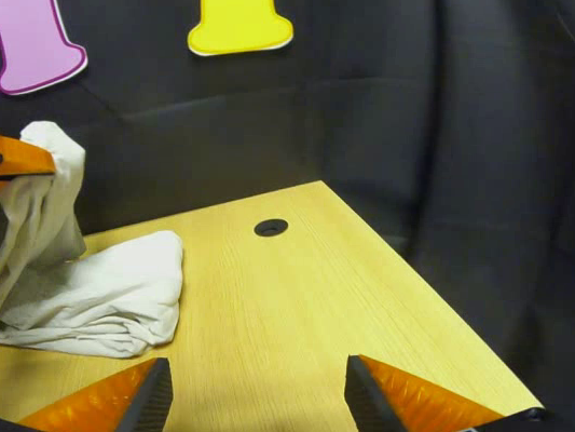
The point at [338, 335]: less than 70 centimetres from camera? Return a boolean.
true
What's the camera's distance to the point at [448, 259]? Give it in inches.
Roughly 24.1 inches.
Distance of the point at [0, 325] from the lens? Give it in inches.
13.2 inches from the camera.
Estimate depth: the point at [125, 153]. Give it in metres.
I'd estimate 0.512 metres.
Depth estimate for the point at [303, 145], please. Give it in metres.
It's about 0.606 metres away.
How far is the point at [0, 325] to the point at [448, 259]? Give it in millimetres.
My estimate is 763 millimetres.
